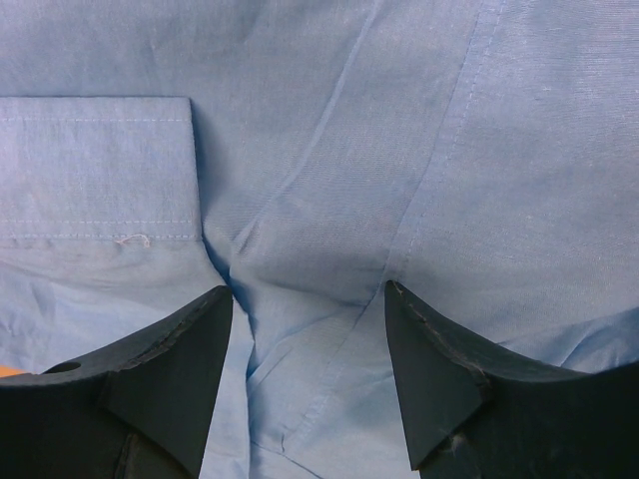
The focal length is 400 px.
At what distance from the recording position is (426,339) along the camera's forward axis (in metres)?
0.091

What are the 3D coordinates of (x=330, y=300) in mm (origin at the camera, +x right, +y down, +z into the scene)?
(4, 26, 173)

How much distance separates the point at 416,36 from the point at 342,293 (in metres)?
0.101

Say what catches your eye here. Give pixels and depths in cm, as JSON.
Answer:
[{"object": "cloth", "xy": [319, 200], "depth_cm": 15.1}]

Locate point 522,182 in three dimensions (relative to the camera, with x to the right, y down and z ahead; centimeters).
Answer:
(7.5, -2.2, 14.6)

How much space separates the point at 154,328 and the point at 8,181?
105mm

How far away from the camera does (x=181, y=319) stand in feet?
0.348

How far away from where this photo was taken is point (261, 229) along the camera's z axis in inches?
6.13

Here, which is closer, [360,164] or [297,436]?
[360,164]

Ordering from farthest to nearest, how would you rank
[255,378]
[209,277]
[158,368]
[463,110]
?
[255,378], [209,277], [463,110], [158,368]

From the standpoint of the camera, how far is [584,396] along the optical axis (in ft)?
0.136

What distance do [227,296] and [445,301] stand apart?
9.0 centimetres

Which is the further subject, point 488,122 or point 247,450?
point 247,450

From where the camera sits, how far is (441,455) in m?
0.081

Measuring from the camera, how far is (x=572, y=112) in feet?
0.443

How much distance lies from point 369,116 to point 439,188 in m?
0.037

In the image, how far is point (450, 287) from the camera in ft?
0.538

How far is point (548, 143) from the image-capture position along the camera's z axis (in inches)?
5.49
